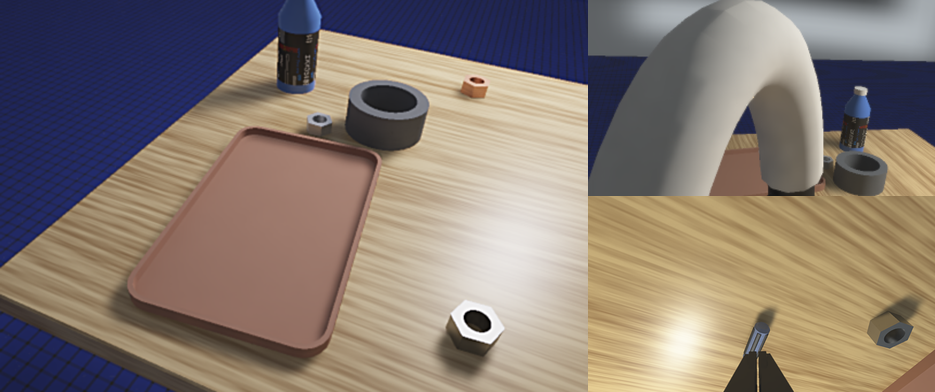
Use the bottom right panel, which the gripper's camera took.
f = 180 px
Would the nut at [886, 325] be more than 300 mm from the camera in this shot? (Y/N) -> N.
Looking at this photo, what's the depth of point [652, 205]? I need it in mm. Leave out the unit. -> 138
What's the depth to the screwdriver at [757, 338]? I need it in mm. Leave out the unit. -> 197
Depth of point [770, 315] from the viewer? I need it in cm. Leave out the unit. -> 20.6
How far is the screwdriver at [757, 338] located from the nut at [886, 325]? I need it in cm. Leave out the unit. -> 14.9
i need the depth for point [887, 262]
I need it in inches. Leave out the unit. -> 7.2
